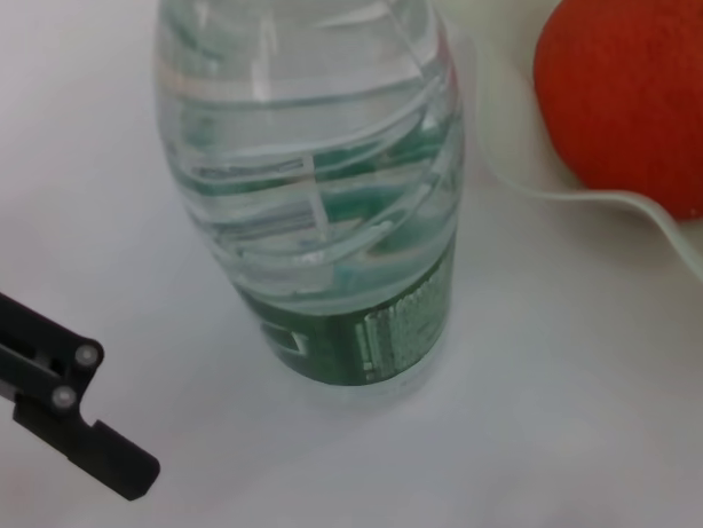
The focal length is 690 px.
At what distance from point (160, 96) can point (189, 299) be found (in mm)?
90

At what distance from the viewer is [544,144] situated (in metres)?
0.230

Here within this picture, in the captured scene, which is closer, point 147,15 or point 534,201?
point 534,201

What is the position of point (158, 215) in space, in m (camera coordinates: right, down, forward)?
(-0.071, -0.018, 0.259)

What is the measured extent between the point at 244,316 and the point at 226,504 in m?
0.061

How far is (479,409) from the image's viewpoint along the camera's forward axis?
215 mm

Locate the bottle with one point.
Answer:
(331, 222)

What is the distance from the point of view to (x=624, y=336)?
0.727 feet

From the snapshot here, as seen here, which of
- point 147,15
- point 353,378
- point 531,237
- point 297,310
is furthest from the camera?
point 147,15

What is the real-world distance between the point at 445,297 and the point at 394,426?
5.6cm

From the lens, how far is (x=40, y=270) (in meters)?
0.253

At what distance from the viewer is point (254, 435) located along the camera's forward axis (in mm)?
218

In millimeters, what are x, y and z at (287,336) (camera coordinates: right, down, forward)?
(-15, 17, 166)

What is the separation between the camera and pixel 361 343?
0.164 metres

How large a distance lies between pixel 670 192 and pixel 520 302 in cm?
5.7

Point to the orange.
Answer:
[639,96]

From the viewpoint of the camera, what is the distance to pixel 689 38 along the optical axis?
0.635ft

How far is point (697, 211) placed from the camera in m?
0.210

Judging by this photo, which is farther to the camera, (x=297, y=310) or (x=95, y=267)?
(x=95, y=267)
